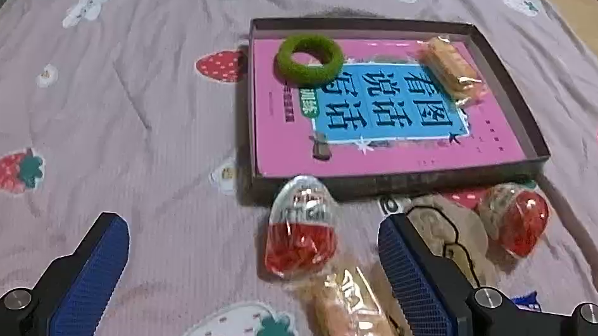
the wrapped orange snack located at x=451, y=68 distance from viewpoint (centimeters): 41
depth at the strawberry-print sheet located at x=112, y=73 (centimeters): 44
the red-and-white egg-shaped capsule located at x=300, y=236 or the shallow dark tray located at x=513, y=97 farther away: shallow dark tray
the red-and-white egg-shaped capsule located at x=300, y=236 length (centimeters): 8
the red-and-white egg-shaped capsule located at x=300, y=236 ↔ the shallow dark tray located at x=513, y=97 distance (centimeters): 31
width of the red-and-white egg-shaped capsule located at x=300, y=236 (centimeters): 5
